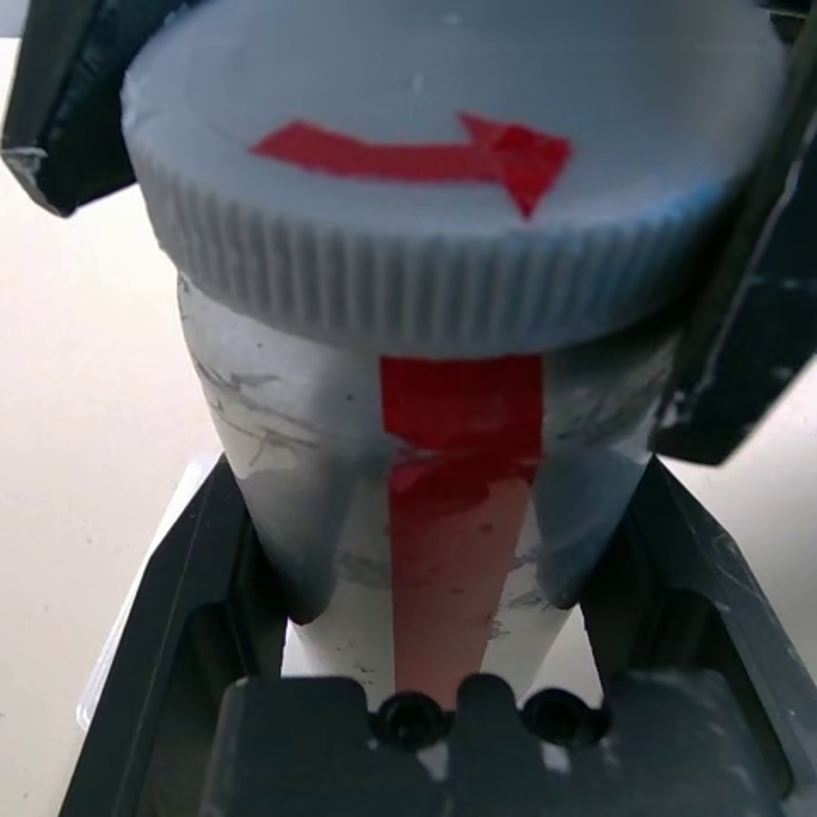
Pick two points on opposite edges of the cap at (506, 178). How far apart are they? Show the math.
Actual size: about 4.6 cm
Edges: (138, 178), (741, 178)
Size in the image = 741 - 138 = 603 px
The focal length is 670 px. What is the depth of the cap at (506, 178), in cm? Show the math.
Distance = focal length * actual size / size in the image = 670 * 4.6 / 603 = 5.1 cm
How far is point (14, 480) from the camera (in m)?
0.28
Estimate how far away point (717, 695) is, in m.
0.06
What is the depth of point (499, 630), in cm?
8.7
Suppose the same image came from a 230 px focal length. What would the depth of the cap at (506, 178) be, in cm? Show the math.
Distance = focal length * actual size / size in the image = 230 * 4.6 / 603 = 1.8 cm
